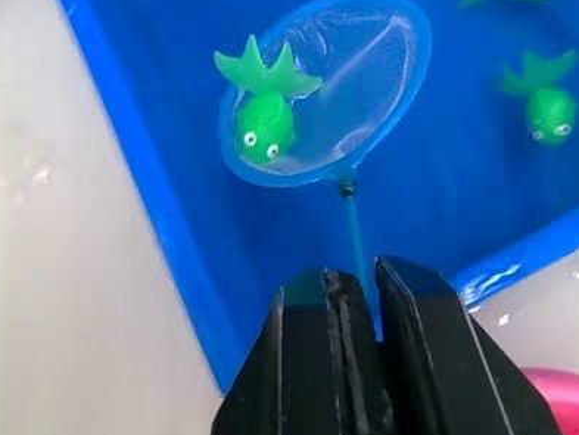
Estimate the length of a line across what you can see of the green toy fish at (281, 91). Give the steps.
Real span ~ 2.6 cm
Edge pixels: (246, 103), (320, 80)
Apparent span = sqrt((320 - 246)**2 + (103 - 80)**2) = 77 px
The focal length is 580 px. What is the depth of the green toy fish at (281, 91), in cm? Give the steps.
Distance = focal length * real span / apparent span = 580 * 2.6 / 77 = 19.6 cm
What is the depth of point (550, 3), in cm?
23.2
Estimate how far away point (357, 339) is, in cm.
7.1
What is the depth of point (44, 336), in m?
0.255
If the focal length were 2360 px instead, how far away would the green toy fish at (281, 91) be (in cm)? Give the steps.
Distance = focal length * real span / apparent span = 2360 * 2.6 / 77 = 79.7 cm
